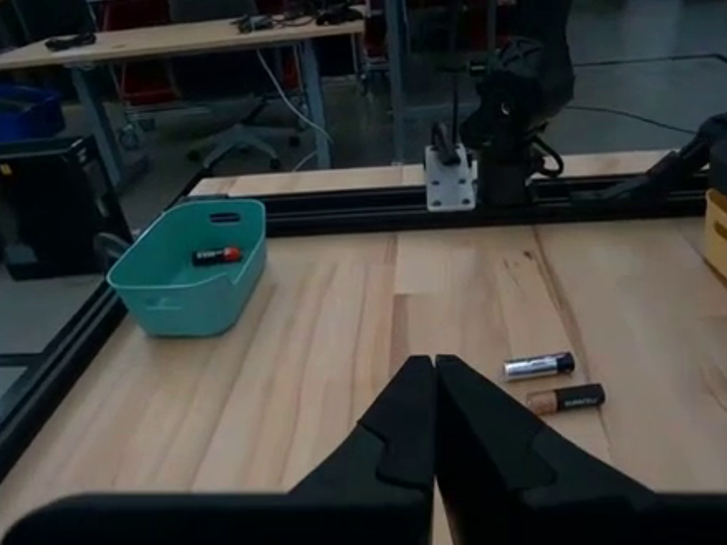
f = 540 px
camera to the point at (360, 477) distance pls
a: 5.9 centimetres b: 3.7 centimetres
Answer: a: 5.9 centimetres
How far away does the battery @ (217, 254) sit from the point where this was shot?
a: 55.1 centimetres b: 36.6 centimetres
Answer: a: 55.1 centimetres
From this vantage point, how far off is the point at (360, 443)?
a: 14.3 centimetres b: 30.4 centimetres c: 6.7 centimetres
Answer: c: 6.7 centimetres
